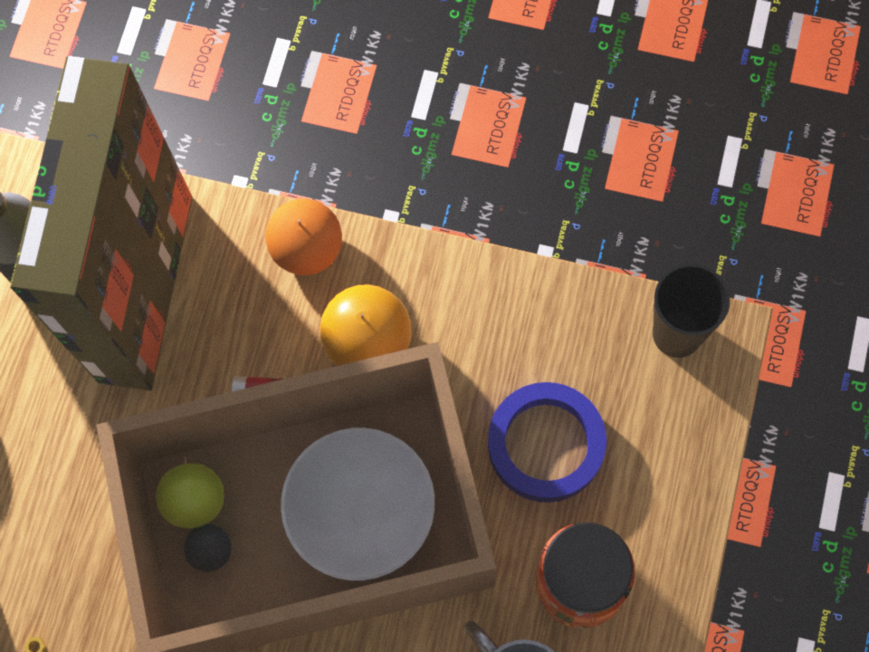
The camera's distance to the jar @ x=585, y=575 comes out to 1.3 m.
The box @ x=104, y=225 is at a depth of 1.2 m.
From the look of it, the bowl @ x=358, y=503 is 1.4 m from the camera.
From where the picture was taken, pixel x=812, y=232 is about 2.2 m away.
From the viewpoint of this photo, pixel x=596, y=39 is 2.3 m away.
The camera sees pixel x=69, y=327 at a depth of 1.3 m.
The distance from the camera to pixel x=319, y=229 is 1.4 m.
